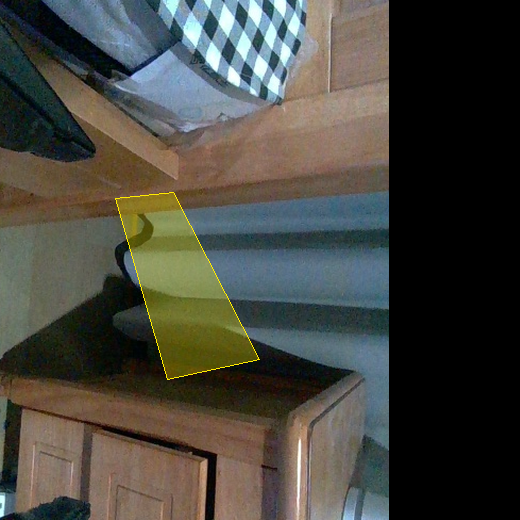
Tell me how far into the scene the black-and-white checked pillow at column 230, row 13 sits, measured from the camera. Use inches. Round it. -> 10 inches
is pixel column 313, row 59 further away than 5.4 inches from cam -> Yes
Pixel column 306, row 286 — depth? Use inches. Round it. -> 29 inches
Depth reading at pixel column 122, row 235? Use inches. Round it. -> 37 inches
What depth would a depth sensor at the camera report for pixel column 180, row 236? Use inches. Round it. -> 36 inches
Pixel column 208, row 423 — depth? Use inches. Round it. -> 16 inches
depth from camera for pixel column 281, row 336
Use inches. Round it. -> 28 inches
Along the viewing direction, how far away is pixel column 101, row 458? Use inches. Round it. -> 18 inches
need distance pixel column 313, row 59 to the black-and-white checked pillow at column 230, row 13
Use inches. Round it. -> 4 inches
